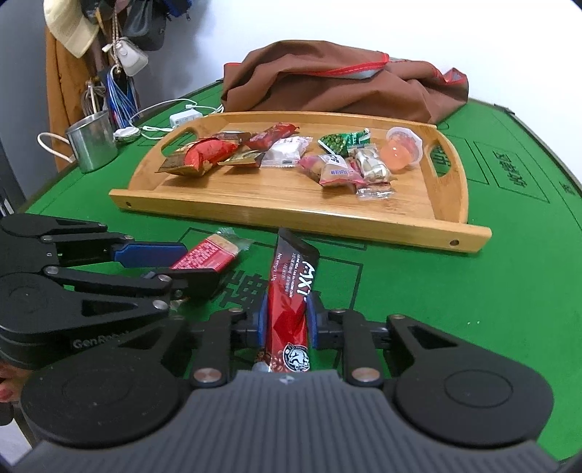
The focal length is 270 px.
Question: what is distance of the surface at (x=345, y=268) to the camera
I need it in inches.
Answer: 7.9 inches

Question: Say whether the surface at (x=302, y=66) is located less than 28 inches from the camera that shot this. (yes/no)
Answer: yes

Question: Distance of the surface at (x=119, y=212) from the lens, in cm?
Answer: 28.3 centimeters

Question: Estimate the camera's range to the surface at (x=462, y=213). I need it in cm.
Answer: 19.1 centimeters

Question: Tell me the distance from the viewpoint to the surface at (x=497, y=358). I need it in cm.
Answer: 5.0 centimeters

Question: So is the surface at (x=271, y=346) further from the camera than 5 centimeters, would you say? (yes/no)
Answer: yes

